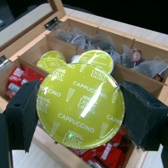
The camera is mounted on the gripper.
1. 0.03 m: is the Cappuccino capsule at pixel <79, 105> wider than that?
Yes.
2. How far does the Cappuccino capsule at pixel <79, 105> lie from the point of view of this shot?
~3.0 in.
